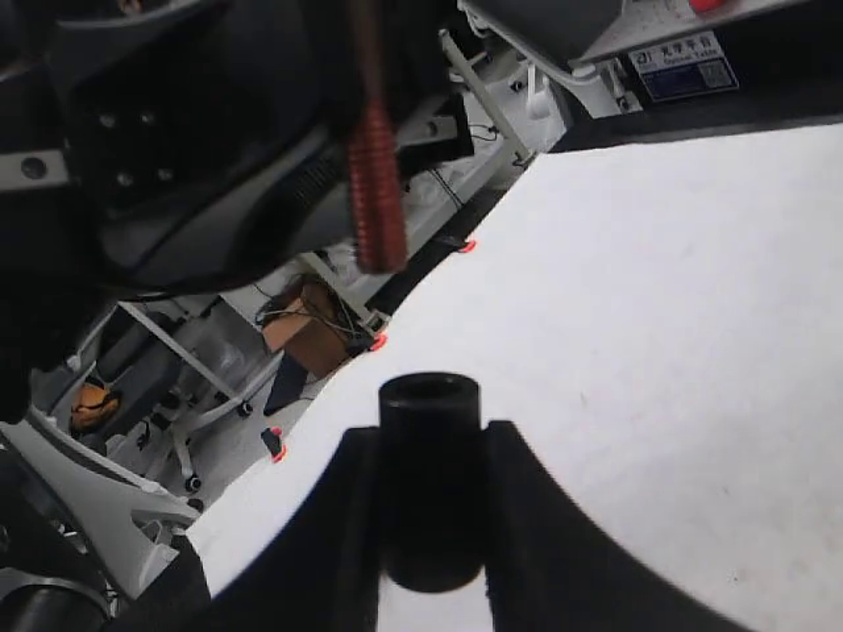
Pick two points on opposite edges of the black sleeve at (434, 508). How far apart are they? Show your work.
Real size ~ 3.7 cm
Edges: (430, 372), (437, 592)
Apparent size = sqrt((437 - 430)**2 + (592 - 372)**2) = 220 px
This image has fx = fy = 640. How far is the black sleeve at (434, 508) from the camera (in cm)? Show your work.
Distance = focal length * real size / apparent size = 640 * 3.7 / 220 = 10.8 cm
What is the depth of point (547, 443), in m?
0.433
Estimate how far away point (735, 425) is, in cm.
35.4
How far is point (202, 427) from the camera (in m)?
2.785
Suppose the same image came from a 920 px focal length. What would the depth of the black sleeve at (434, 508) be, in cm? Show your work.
Distance = focal length * real size / apparent size = 920 * 3.7 / 220 = 15.5 cm
